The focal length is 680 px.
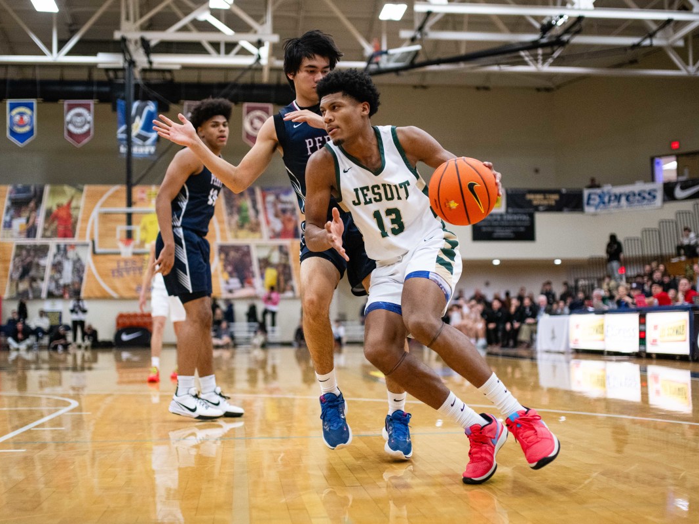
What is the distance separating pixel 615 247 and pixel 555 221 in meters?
3.21

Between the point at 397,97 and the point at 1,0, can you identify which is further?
the point at 397,97

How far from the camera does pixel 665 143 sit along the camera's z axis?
23504 millimetres

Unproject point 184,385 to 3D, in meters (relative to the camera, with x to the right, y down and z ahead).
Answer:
(-1.13, 0.85, 4.66)

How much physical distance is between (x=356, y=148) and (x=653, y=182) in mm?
22493

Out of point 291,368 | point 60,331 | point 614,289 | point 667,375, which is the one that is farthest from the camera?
point 60,331

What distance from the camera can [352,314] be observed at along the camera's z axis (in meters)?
26.5

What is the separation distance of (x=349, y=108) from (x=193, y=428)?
2.34 meters

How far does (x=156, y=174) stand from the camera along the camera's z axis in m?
24.1

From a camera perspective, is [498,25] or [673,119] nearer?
[498,25]

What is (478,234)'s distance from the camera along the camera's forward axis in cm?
2306

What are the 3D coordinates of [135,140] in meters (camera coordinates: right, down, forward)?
(-5.98, -3.40, 19.07)

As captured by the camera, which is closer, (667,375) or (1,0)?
(667,375)

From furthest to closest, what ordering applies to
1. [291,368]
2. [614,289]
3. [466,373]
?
[614,289] > [291,368] > [466,373]

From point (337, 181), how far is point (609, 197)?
21121mm

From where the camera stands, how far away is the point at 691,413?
14.4ft

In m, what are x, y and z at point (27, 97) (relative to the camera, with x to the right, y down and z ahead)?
(-10.22, -5.20, 21.63)

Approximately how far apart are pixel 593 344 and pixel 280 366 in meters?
6.11

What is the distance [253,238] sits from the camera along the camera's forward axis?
2240 cm

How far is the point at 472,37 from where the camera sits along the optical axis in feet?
55.2

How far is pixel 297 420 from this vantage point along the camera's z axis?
14.9ft

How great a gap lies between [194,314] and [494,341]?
14335mm

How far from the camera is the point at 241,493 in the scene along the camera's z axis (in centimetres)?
253
